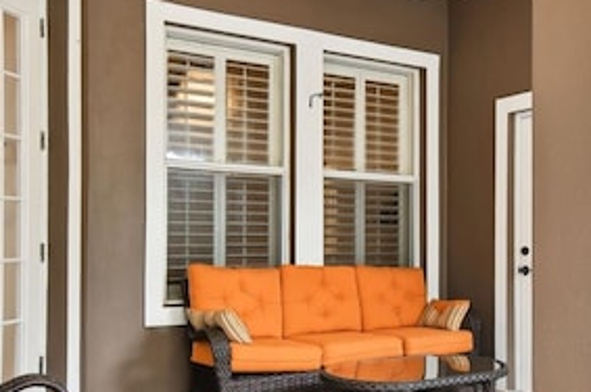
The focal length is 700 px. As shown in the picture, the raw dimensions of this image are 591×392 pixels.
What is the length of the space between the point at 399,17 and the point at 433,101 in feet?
2.31

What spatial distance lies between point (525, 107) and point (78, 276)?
125 inches

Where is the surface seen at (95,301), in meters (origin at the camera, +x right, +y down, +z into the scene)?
(-1.19, 0.65, 4.41)

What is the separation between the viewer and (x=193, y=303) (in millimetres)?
4517

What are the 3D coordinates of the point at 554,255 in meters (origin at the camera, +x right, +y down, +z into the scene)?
(0.80, 0.18, 2.08)

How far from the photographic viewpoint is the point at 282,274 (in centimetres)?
481

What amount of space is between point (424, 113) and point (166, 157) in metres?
2.13

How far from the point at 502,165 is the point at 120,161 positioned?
8.74 feet

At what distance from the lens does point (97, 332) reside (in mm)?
4411

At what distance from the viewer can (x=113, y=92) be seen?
14.9ft

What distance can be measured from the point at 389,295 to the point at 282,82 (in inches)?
68.1

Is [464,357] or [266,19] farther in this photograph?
[266,19]

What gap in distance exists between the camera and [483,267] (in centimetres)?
522

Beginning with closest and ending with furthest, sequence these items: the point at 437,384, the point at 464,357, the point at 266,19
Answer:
the point at 437,384, the point at 464,357, the point at 266,19

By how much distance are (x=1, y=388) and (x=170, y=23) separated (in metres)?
2.83

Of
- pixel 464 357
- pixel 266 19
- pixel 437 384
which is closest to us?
pixel 437 384

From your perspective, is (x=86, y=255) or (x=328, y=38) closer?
(x=86, y=255)

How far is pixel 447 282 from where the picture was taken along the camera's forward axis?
5.57 m

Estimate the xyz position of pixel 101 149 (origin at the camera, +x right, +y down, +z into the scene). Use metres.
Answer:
(-1.16, -0.28, 4.50)

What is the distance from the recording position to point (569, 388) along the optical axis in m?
1.99

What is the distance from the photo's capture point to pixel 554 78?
2117 mm

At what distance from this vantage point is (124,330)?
4502 mm

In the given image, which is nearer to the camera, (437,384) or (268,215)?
(437,384)
